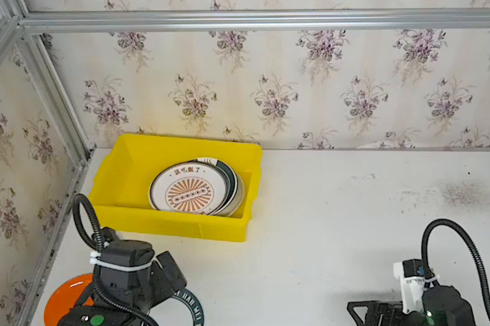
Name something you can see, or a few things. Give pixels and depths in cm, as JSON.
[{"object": "orange sunburst pattern plate", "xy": [191, 187], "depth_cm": 108.0}, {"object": "green red ringed plate", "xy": [233, 199], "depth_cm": 106.7}]
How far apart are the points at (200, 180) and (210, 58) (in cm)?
29.9
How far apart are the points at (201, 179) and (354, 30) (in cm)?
50.6
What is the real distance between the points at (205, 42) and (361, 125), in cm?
46.4
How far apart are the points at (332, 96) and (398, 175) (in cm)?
26.9
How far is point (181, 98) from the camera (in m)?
1.178
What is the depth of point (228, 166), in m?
1.123
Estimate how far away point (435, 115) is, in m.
1.225
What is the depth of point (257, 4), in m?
1.009
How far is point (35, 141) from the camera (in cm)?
106.1
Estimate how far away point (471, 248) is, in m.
0.630
